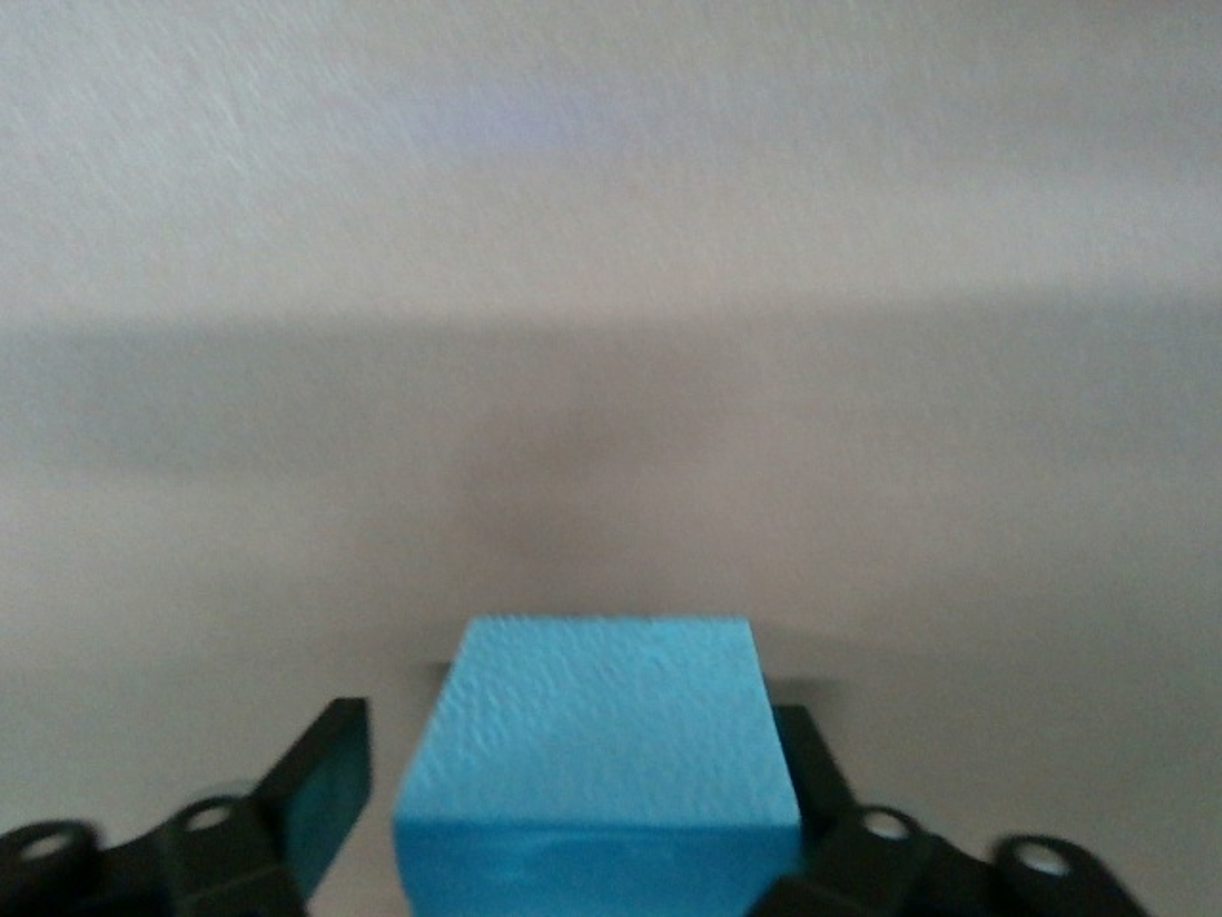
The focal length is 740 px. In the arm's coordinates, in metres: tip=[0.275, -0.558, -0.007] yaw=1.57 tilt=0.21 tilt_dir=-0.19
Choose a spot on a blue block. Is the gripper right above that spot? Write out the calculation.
Blue block: at (600, 774)
Going straight down, the gripper lands at: (571, 739)
Offset right in the image ≈ 0.010 m
Offset up in the image ≈ 0.027 m (measured in the arm's xy plane; from this camera angle, the point appears below the landing spot)
Image right, in the arm's axes = (cos(yaw), sin(yaw)) = (cos(1.57), sin(1.57)) = (0.001, 1.000)
Image up, in the arm's axes = (-sin(yaw), cos(yaw)) = (-1.000, 0.001)
Move = offset right × image right + offset up × image up = 0.010 × (0.001, 1.000) + 0.027 × (-1.000, 0.001) = (-0.027, 0.010) m
New position = tip + move = (0.275, -0.558) + (-0.027, 0.010) = (0.248, -0.548) m
Length of the move = √((-0.027)² + 0.010²) = 0.029 m
Lined up (within 0.02 m)? 0.029 ≥ 0.02, so no
